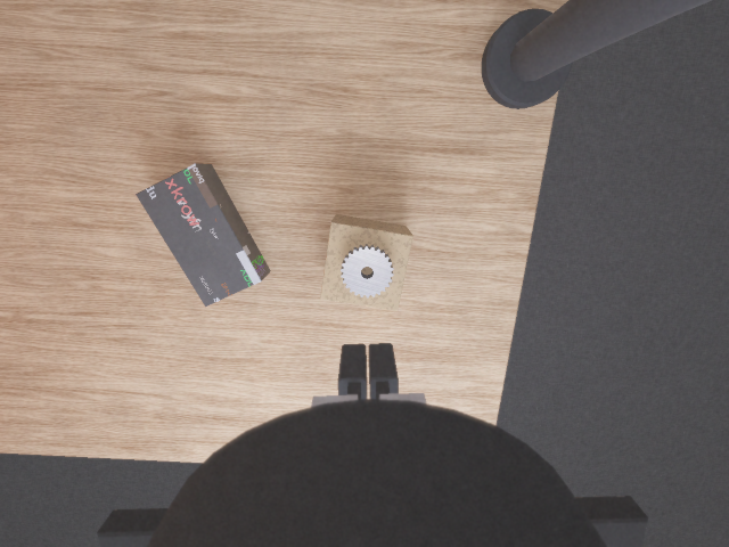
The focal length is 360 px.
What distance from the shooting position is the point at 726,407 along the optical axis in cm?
143.4

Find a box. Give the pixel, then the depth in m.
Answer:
(362, 236), 0.371 m

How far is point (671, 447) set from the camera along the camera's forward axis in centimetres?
148.6

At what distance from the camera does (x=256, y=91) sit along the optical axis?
39.8cm

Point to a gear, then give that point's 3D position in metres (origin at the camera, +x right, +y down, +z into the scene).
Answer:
[367,280], at (0.003, 0.008, 0.368)

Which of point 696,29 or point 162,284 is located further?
point 696,29

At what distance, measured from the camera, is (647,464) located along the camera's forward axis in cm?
150.9

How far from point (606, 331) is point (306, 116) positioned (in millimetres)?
1399

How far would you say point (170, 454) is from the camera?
53.0 centimetres

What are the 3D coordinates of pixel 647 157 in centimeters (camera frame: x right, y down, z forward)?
(91.8, -37.5, 117.8)

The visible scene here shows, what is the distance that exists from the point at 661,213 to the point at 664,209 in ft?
0.057

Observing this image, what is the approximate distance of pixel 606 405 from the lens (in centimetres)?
143.1

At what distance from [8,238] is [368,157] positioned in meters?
0.449

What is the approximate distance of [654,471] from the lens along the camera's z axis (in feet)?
4.982

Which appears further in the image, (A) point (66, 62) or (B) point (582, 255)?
(B) point (582, 255)

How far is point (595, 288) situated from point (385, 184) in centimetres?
119.7

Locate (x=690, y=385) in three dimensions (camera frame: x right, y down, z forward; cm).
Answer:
(126.5, 43.5, 140.7)

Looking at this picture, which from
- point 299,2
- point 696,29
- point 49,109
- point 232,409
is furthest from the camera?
point 696,29

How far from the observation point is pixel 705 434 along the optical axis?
4.819 feet
